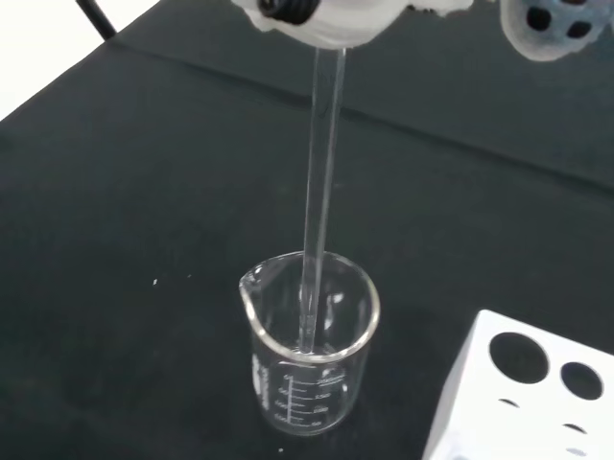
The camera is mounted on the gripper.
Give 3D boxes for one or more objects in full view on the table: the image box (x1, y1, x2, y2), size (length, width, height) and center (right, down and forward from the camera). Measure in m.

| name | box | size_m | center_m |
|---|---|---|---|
| clear glass beaker | [240, 252, 380, 436] | [0.066, 0.065, 0.095] | [0.000, 0.068, 0.331] |

